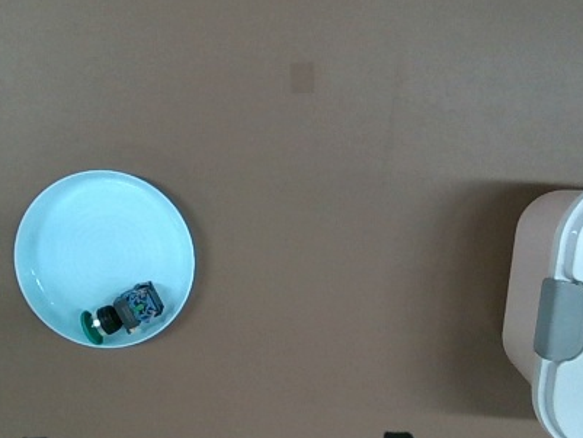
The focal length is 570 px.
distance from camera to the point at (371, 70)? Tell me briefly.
Approximately 0.568 m.

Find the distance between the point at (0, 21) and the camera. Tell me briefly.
Close to 0.542 m.

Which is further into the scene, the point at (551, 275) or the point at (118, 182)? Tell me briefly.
Probably the point at (118, 182).

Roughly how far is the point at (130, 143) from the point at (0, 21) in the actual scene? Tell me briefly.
Somewhere around 0.174 m.

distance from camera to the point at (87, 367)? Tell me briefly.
0.591 m or so.

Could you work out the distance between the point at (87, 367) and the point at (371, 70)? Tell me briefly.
I'd say 0.429 m.

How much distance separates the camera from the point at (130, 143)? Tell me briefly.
I'd estimate 0.564 m.

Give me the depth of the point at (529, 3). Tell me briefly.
Around 0.569 m.

